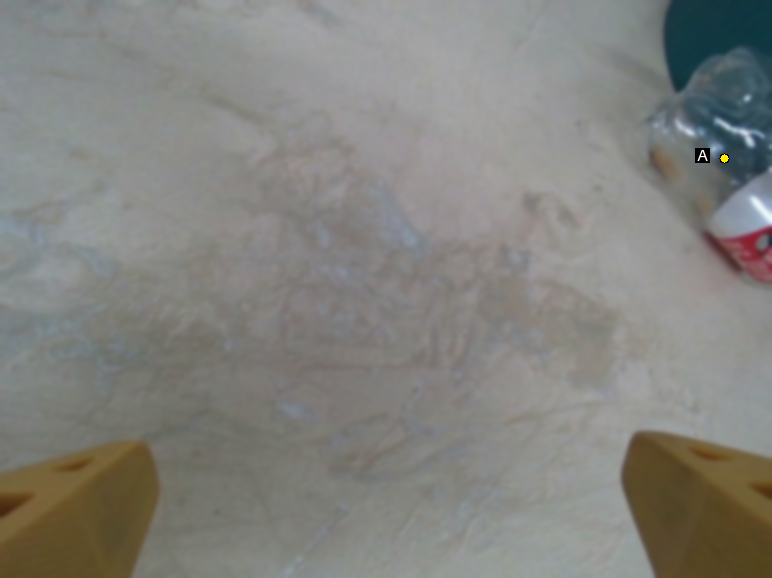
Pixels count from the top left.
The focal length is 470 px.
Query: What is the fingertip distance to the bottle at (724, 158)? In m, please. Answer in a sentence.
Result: The bottle at (724, 158) lies roughly 0.214 m from the fingertips.
